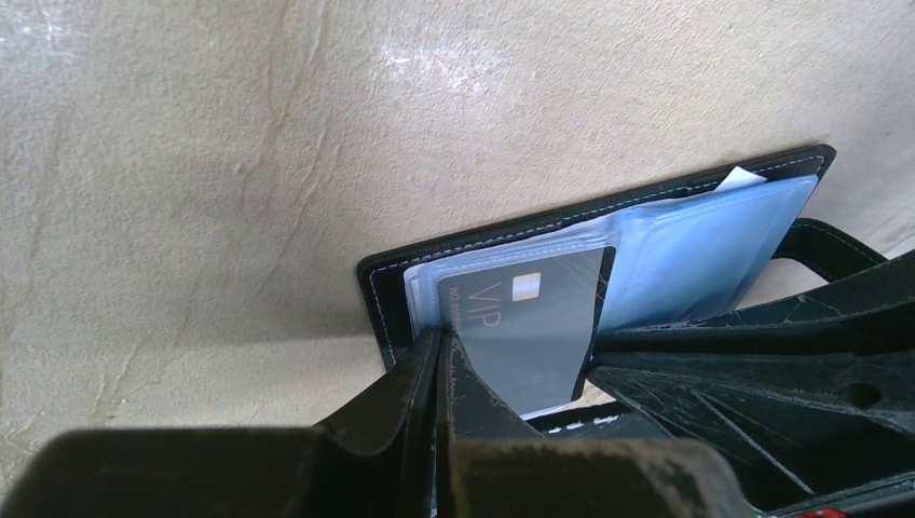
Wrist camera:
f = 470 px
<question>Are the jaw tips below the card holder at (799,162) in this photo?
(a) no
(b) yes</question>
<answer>(b) yes</answer>
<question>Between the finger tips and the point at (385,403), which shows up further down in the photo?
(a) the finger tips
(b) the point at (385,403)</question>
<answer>(b) the point at (385,403)</answer>
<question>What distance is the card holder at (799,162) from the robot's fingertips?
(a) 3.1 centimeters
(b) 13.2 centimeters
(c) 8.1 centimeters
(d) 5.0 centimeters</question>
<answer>(b) 13.2 centimeters</answer>
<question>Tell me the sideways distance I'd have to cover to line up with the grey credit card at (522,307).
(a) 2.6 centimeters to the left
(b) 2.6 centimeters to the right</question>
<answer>(b) 2.6 centimeters to the right</answer>
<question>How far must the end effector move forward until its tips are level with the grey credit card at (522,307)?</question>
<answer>0.7 centimeters</answer>
